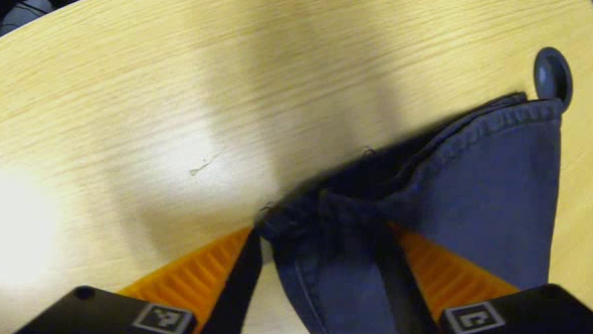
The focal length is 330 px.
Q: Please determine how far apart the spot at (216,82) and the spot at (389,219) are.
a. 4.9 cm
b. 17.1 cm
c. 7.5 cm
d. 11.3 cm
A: d. 11.3 cm
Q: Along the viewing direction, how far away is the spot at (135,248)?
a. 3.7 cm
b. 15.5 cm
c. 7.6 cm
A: b. 15.5 cm
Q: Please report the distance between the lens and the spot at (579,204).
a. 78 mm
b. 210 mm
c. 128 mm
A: b. 210 mm
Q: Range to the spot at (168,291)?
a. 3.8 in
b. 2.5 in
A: a. 3.8 in
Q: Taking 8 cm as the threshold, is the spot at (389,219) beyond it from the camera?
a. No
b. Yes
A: b. Yes
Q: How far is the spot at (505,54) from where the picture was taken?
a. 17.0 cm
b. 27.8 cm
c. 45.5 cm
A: a. 17.0 cm
